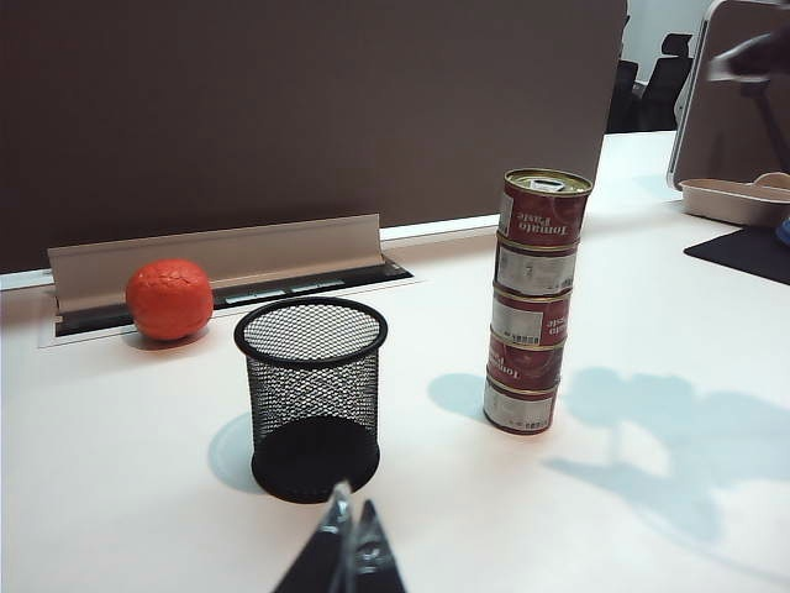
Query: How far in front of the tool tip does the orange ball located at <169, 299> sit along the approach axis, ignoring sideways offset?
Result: about 355 millimetres
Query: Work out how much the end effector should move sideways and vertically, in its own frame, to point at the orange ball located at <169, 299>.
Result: left: 196 millimetres, down: 156 millimetres
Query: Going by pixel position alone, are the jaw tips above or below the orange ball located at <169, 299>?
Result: below
